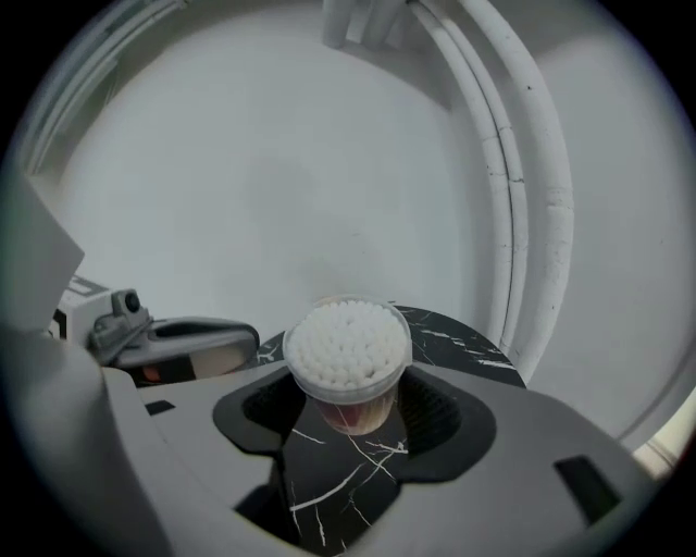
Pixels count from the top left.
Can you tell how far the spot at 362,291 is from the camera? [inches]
roughly 28.8 inches
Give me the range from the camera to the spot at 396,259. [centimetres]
roughly 72.6 centimetres
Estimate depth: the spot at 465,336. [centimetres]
roughly 38.3 centimetres
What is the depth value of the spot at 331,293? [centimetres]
roughly 70.6 centimetres
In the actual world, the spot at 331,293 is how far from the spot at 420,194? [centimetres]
roughly 60.6 centimetres
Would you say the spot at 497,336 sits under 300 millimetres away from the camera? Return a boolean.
false
